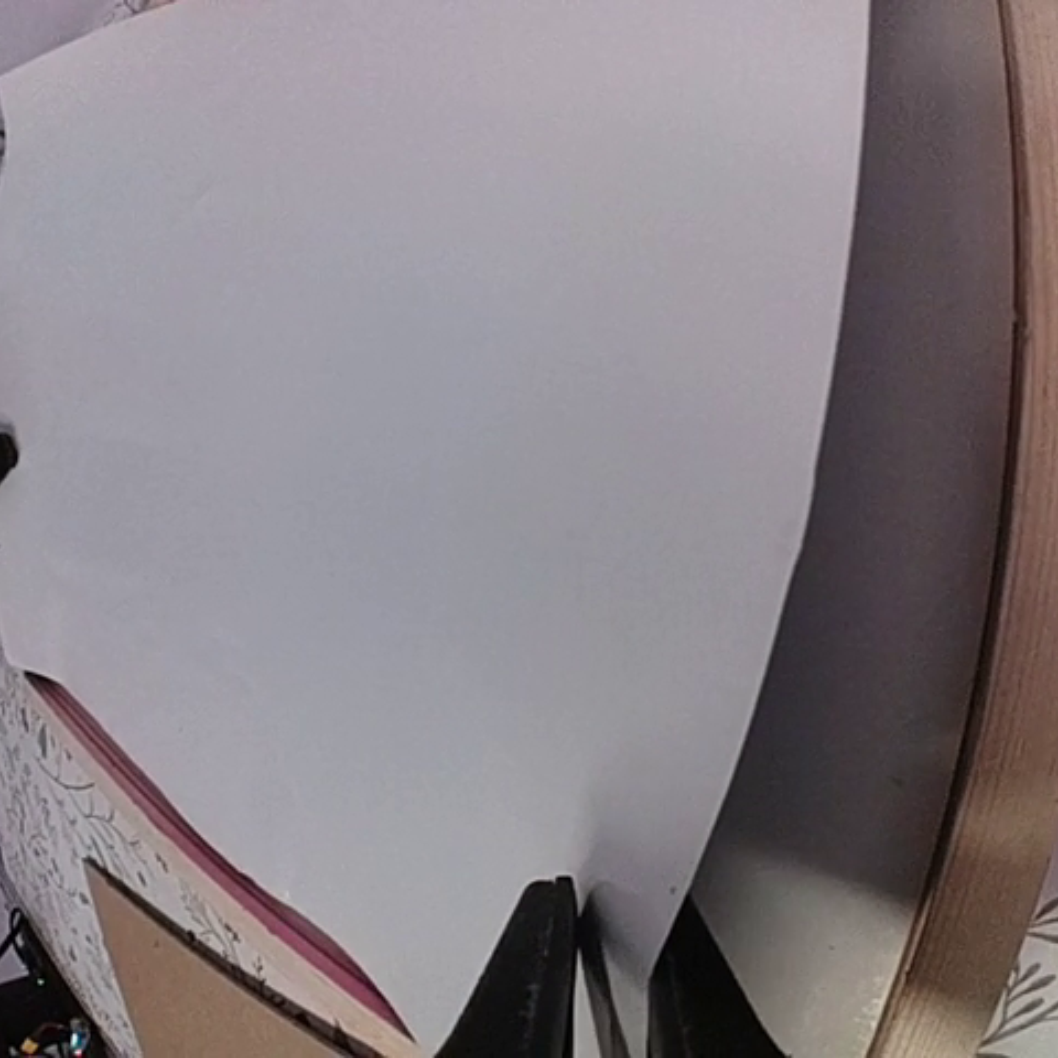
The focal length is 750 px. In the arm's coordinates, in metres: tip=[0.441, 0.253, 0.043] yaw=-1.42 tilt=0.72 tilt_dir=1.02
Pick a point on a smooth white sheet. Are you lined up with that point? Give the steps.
Smooth white sheet: at (408, 325)
Going straight down, the gripper lands at: (700, 835)
Error right in the image ≈ -0.067 m
Error up in the image ≈ 0.096 m
Image right, in the arm's axes = (cos(yaw), sin(yaw)) = (cos(-1.42), sin(-1.42)) = (0.150, -0.989)
Image up, in the arm's axes = (-sin(yaw), cos(yaw)) = (0.989, 0.150)
Move = error right · image right + error up · image up = -0.067 · (0.150, -0.989) + 0.096 · (0.989, 0.150) = (0.085, 0.081) m
Goal = tip + move = (0.441, 0.253) + (0.085, 0.081) = (0.526, 0.334) m
Length of the move = √(0.085² + 0.081²) = 0.117 m
Lined up (within 0.02 m)? 0.117 ≥ 0.02, so no
